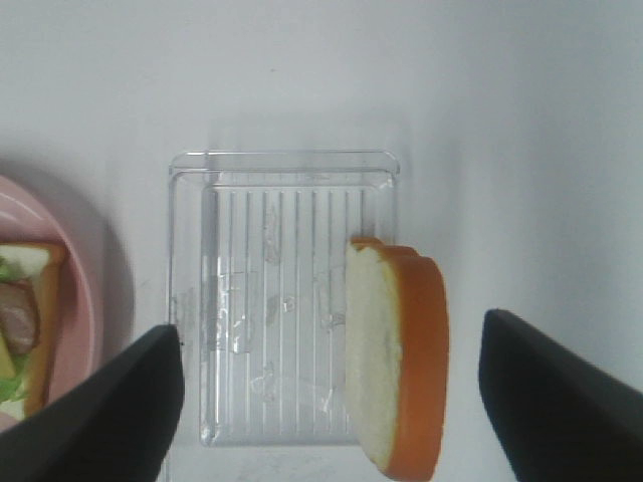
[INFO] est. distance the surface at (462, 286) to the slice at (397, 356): 149 millimetres.
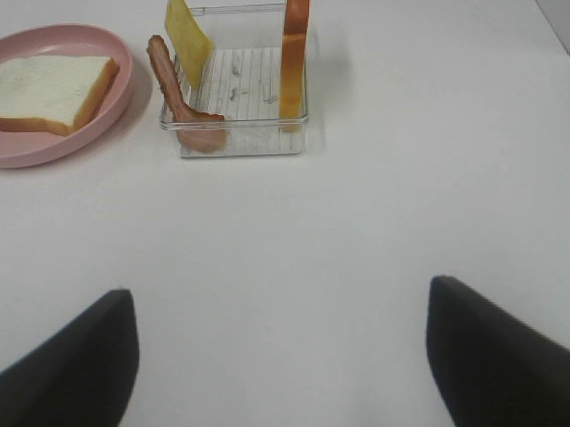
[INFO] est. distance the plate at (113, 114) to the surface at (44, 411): 454 millimetres.
